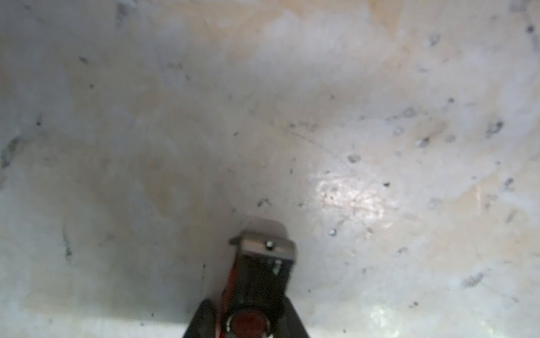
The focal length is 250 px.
Could you check which is nearer to the camera, point (22, 324) or point (58, 117)?
Of point (22, 324) and point (58, 117), the lower depth value goes to point (58, 117).

What's the range from the camera to point (518, 291)? Round it.
Point (518, 291) is at a depth of 9 centimeters.

distance camera point (75, 260)
Round it.
Measured from the camera, point (75, 260) is 8 centimeters away.

What distance is there between point (518, 291) and point (58, 117)? Round it.
In the real scene, point (518, 291) and point (58, 117) are separated by 15 centimeters, point to point.

What depth would a depth sensor at the camera report for point (92, 120)? Round it.
Point (92, 120) sits 6 centimeters from the camera.

How far into the scene is point (351, 220), counting from the camera? Round it.
Point (351, 220) sits 8 centimeters from the camera.

Tell me the distance from the viewpoint to point (486, 217). Round it.
The camera sees point (486, 217) at a depth of 8 centimeters.

